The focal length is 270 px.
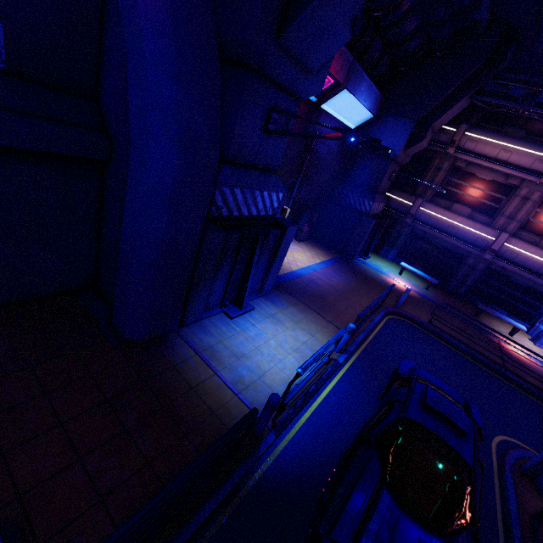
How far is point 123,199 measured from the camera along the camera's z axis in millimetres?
5754

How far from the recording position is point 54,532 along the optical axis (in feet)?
11.2

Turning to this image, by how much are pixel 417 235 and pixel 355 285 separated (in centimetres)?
907

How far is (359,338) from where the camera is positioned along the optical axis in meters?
9.73

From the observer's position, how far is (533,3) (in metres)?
10.5

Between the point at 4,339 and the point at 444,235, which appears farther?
the point at 444,235

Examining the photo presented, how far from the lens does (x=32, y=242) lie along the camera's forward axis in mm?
5727

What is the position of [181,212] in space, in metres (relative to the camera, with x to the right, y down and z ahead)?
(-1.71, -1.12, 5.17)

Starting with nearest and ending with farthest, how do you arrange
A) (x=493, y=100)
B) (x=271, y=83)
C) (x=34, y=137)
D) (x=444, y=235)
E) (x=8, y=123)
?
(x=8, y=123) → (x=34, y=137) → (x=271, y=83) → (x=493, y=100) → (x=444, y=235)

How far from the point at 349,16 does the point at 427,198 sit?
15341 mm

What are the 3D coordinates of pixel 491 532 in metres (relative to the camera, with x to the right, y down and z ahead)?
(4.48, 5.31, 5.52)

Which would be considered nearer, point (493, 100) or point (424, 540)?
point (424, 540)

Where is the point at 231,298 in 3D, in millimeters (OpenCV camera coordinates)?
(-1255, 832, 8453)

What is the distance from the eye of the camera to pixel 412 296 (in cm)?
1539

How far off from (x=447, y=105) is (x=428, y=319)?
11.1 m

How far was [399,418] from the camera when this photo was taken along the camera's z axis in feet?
16.9

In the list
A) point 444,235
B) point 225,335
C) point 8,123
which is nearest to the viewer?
point 8,123

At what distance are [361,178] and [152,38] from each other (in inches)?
597

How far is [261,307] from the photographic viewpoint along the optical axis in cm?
929

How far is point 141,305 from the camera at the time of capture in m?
5.82

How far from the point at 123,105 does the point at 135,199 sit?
1.92 m

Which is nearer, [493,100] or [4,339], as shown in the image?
[4,339]

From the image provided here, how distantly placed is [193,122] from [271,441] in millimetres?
6102
